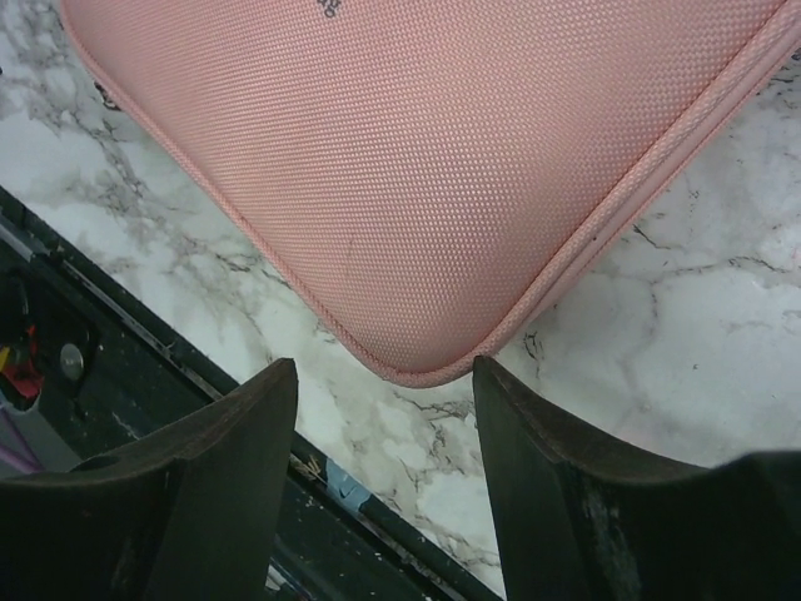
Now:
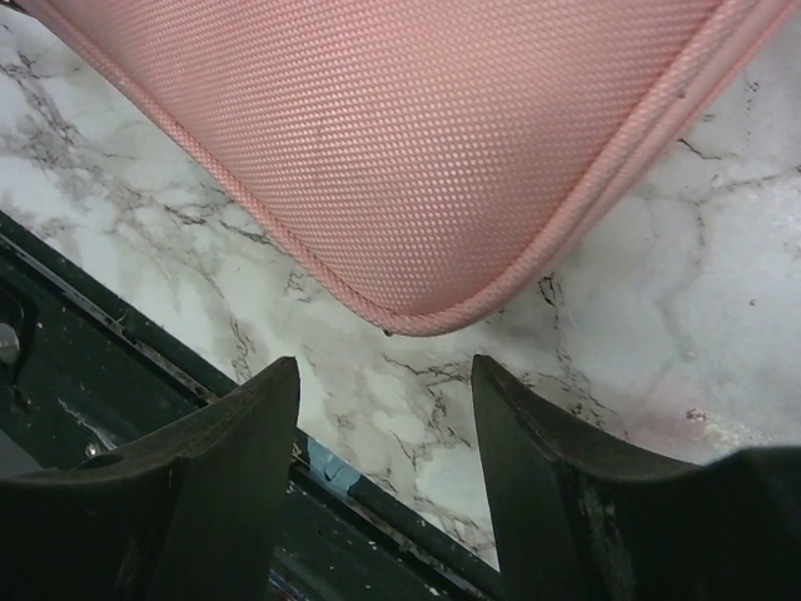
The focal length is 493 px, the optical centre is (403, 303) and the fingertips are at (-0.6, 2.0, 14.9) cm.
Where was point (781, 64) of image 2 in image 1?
[715, 178]
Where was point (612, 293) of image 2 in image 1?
[583, 352]
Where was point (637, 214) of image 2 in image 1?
[604, 289]
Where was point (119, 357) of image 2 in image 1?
[167, 379]
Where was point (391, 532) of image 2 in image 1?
[395, 546]
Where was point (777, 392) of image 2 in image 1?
[715, 442]
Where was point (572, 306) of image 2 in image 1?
[551, 360]
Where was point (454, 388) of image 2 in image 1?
[452, 423]
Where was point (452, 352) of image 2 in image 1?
[451, 392]
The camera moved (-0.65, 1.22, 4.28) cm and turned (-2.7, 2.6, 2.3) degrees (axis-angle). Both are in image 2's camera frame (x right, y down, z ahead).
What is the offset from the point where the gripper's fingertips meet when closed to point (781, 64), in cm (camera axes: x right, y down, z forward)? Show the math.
Match in image 1: (715, 178)
Lens distortion: small
Without the rotation = (715, 178) rotated by (2.7, -2.6, -2.3) degrees = (683, 145)
Disparity in x = 683 - 781 = -98 px
Pixels from centre = 683 - 403 = 280 px
Depth = (focal length * move right - pixels from centre * move ahead) / disparity = (493 * (-0.65) - 280 * 4.28) / (-98) = (-320.45 - 1198.4) / (-98) = -1518.85 / (-98) = 15.5 cm
Right of the camera = (x - centre x) * depth / focal length = (781 - 403) * 15.5 / 493 = 11.9 cm
Down from the camera = (y - centre y) * depth / focal length = (64 - 303) * 15.5 / 493 = -7.5 cm
Offset = (right, down, depth) - fingertips = (11.9, -7.5, 15.5) - (-0.6, 2.0, 14.9) = (12.5, -9.5, 0.6) cm
Would the fingertips close on that exact spot? no
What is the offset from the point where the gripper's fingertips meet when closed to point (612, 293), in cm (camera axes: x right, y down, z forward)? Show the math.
Match in image 1: (583, 352)
Lens distortion: small
Without the rotation = (583, 352) rotated by (2.7, -2.6, -2.3) degrees = (559, 321)
Disparity in x = 559 - 612 = -53 px
Pixels from centre = 559 - 403 = 156 px
Depth = (focal length * move right - pixels from centre * move ahead) / disparity = (493 * (-0.65) - 156 * 4.28) / (-53) = (-320.45 - 667.68) / (-53) = -988.13 / (-53) = 18.6 cm
Right of the camera = (x - centre x) * depth / focal length = (612 - 403) * 18.6 / 493 = 7.9 cm
Down from the camera = (y - centre y) * depth / focal length = (293 - 303) * 18.6 / 493 = -0.4 cm
Offset = (right, down, depth) - fingertips = (7.9, -0.4, 18.6) - (-0.6, 2.0, 14.9) = (8.5, -2.4, 3.7) cm
Would the fingertips close on that exact spot? no
